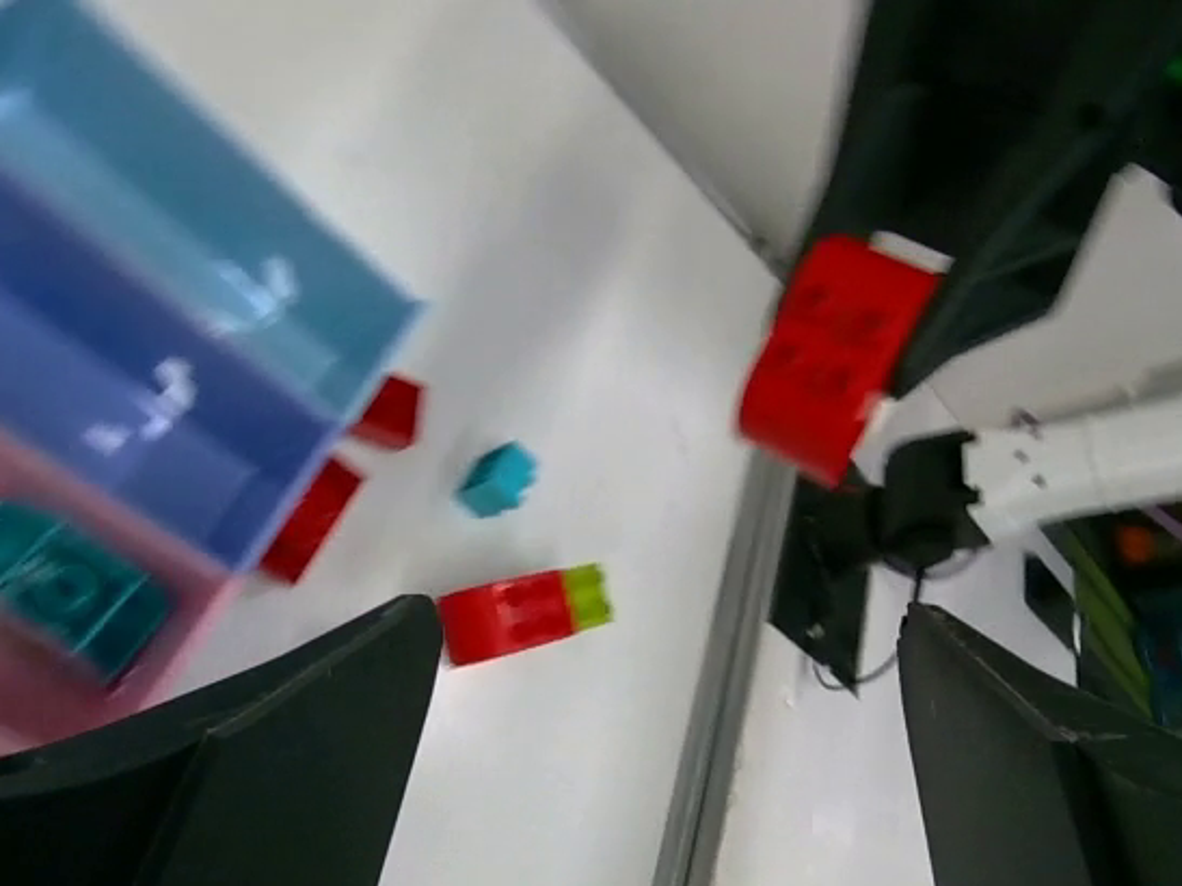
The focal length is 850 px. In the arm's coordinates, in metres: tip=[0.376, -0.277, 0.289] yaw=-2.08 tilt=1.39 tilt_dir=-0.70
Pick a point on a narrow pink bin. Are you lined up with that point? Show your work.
Narrow pink bin: pixel (50, 701)
Spot straight below the gripper: (175, 768)
Gap right in the picture: about -0.046 m
Gap up in the picture: about 0.018 m
Picture right, in the arm's axes = (cos(yaw), sin(yaw)) = (cos(-2.08), sin(-2.08)) = (-0.487, -0.873)
Picture up, in the arm's axes = (-sin(yaw), cos(yaw)) = (0.873, -0.487)
Move = gap right * picture right + gap up * picture up = -0.046 * (-0.487, -0.873) + 0.018 * (0.873, -0.487) = (0.038, 0.031) m
New position = tip + move = (0.376, -0.277) + (0.038, 0.031) = (0.414, -0.246) m
Length of the move = sqrt(0.038^2 + 0.031^2) = 0.049 m
Lined up (within 0.02 m)? 0.049 >= 0.02, so no
